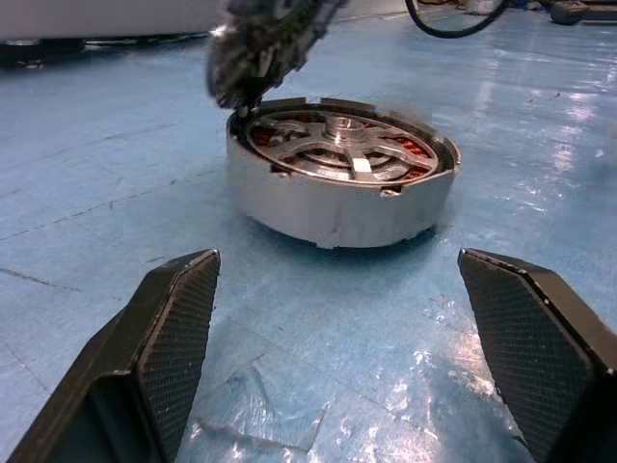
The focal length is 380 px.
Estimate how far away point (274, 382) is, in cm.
10.2
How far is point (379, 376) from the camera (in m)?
0.104
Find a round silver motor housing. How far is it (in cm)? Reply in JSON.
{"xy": [359, 209], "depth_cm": 12.6}
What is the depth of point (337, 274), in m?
0.139
